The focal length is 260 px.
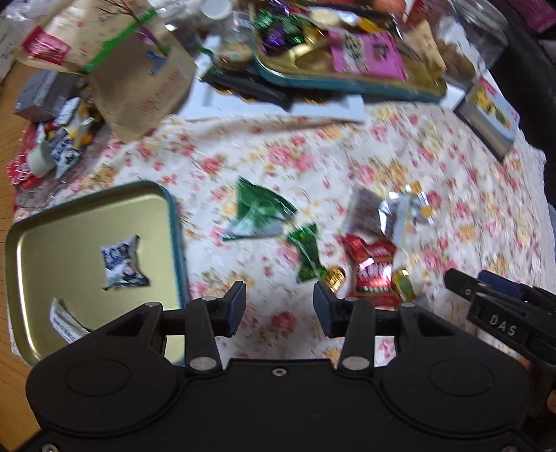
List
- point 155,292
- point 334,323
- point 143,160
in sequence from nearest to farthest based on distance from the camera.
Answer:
point 334,323
point 155,292
point 143,160

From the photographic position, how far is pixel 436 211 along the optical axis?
10.66 inches

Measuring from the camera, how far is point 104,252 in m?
0.23

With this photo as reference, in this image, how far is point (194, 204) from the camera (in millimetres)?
271

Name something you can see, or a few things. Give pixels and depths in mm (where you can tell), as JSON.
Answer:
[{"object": "teal-rimmed tray", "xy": [347, 83], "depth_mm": 272}, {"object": "white sachet", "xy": [64, 323]}, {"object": "floral cloth", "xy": [312, 150], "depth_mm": 287}, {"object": "large green packet", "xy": [257, 212], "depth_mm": 242}, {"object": "small green candy", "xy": [307, 256], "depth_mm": 244}, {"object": "silver packet", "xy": [399, 212], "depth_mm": 237}]

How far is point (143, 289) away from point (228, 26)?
36.8 centimetres

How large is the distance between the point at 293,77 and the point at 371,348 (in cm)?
27.5

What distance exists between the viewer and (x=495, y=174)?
292 millimetres

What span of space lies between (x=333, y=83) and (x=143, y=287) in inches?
12.42

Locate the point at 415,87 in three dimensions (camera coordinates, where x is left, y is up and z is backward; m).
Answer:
(-0.184, 0.191, -0.282)

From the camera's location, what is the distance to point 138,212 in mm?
262

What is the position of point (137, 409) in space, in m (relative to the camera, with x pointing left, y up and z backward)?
(0.030, -0.039, -0.039)

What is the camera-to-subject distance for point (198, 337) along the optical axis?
0.07 metres

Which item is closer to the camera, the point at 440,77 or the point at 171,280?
the point at 171,280

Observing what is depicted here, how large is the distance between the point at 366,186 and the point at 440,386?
25.7cm

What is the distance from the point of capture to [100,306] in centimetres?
23.5

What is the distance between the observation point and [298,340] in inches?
9.42

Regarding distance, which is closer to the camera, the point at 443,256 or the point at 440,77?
the point at 443,256
